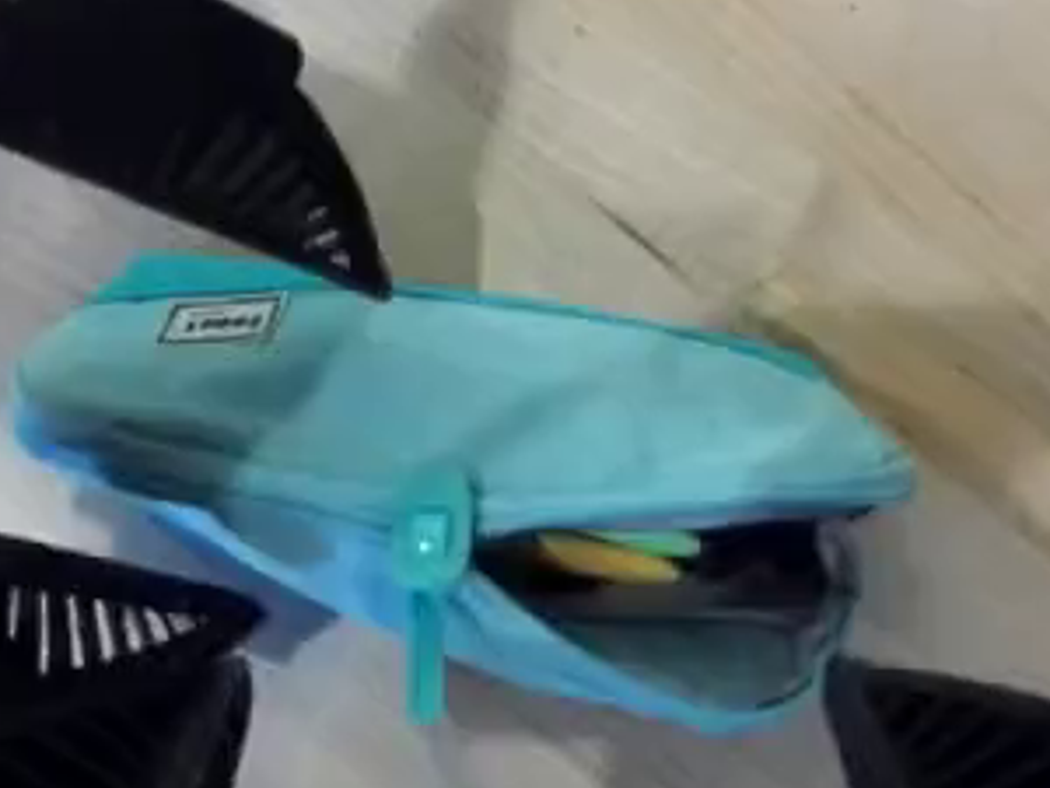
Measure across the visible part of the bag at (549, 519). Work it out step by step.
Real size ≈ 20.9 cm
Endpoints: (29, 447), (851, 562)
Apparent size = sqrt((851 - 29)^2 + (562 - 447)^2) = 830 px
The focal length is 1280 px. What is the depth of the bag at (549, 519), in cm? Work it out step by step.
Distance from the camera = focal length * real size / apparent size = 1280 * 20.9 / 830 = 32.2 cm
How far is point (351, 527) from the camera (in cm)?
30.0
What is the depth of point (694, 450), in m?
0.29
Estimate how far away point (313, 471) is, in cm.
30.2
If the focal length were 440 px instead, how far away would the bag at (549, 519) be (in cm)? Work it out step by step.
Distance from the camera = focal length * real size / apparent size = 440 * 20.9 / 830 = 11.1 cm
